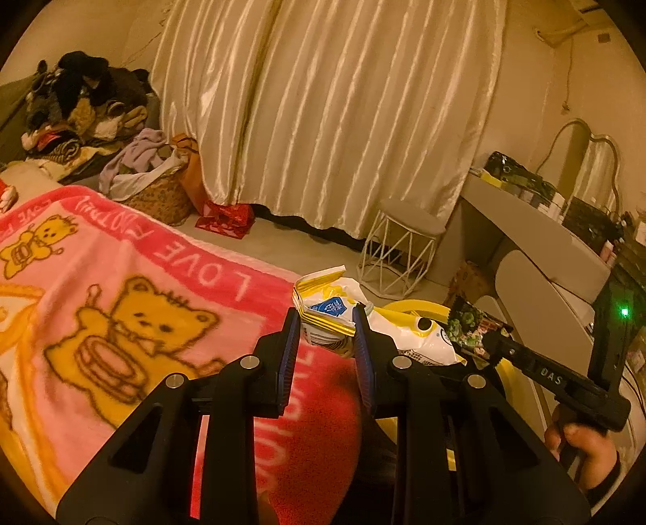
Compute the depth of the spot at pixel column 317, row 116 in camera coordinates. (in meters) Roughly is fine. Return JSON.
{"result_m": 1.18}

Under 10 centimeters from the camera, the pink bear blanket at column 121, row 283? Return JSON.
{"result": false}

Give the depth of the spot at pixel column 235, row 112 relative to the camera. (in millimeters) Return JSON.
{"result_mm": 1132}

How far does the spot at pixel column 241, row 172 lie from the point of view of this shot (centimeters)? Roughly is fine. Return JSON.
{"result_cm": 136}

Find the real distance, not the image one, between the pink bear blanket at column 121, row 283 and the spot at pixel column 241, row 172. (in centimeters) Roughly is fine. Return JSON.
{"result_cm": 125}

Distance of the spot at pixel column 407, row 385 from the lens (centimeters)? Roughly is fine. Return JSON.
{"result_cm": 7}

